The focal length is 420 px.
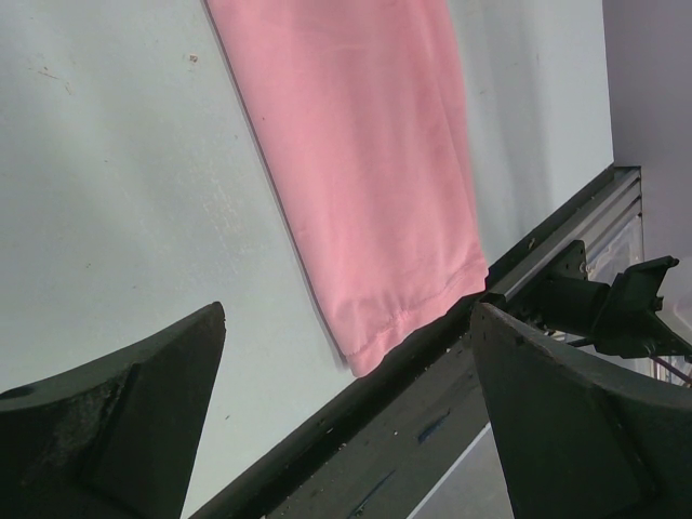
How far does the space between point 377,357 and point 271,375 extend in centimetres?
8.2

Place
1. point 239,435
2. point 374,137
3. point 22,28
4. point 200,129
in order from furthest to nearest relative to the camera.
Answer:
point 374,137
point 239,435
point 200,129
point 22,28

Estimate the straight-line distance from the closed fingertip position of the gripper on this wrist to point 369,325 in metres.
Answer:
0.173

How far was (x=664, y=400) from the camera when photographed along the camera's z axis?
0.207ft

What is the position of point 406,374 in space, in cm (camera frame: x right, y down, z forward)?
(5.0, 9.9, 37.5)

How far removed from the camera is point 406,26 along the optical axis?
12.37 inches

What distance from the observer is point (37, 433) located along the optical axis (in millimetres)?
61

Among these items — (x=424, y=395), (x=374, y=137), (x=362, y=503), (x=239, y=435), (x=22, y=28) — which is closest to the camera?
(x=22, y=28)

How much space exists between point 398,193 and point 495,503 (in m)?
0.395

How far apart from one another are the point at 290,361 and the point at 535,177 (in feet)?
1.117

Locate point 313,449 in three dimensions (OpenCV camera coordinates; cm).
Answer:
(-2.8, 14.2, 32.0)

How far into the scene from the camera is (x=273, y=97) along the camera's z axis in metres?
0.258

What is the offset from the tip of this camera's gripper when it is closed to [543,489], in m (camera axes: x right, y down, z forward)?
(0.046, 0.034, -0.055)

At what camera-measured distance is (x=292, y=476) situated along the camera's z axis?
0.310 meters

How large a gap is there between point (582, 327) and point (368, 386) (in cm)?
24.8

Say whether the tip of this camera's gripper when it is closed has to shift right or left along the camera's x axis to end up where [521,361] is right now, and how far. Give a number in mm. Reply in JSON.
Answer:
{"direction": "right", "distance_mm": 45}

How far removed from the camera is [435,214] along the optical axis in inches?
13.61

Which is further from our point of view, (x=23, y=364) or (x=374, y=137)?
(x=374, y=137)

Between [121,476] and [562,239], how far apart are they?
0.535 m

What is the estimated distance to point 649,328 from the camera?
1.264 feet

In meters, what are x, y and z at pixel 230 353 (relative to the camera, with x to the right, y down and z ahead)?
(-0.075, 0.057, 0.265)

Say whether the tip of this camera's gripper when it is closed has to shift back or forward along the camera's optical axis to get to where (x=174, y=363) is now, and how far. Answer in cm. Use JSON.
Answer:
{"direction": "back", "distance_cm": 4.2}

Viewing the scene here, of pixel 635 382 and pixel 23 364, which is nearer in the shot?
pixel 635 382

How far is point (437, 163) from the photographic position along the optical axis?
343 millimetres

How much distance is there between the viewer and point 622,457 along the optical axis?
0.220ft

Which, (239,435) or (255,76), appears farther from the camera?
(239,435)

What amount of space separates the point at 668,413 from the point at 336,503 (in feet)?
1.075
